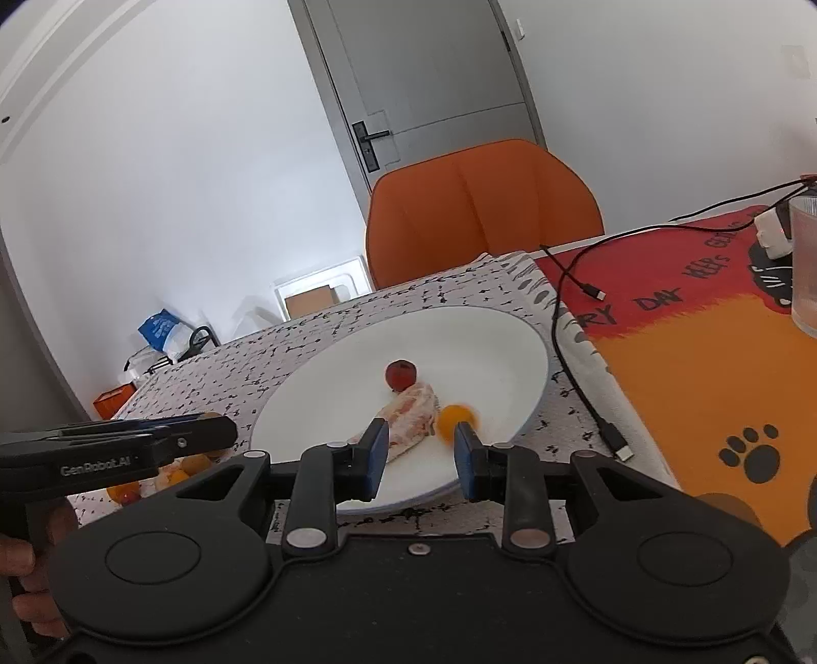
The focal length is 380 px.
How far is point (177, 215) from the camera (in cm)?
161.7
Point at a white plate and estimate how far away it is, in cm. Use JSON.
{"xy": [480, 358], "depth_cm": 28.6}
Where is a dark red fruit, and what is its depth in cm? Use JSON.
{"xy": [401, 374], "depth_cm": 28.8}
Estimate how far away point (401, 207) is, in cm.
72.6
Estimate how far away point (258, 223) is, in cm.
167.0
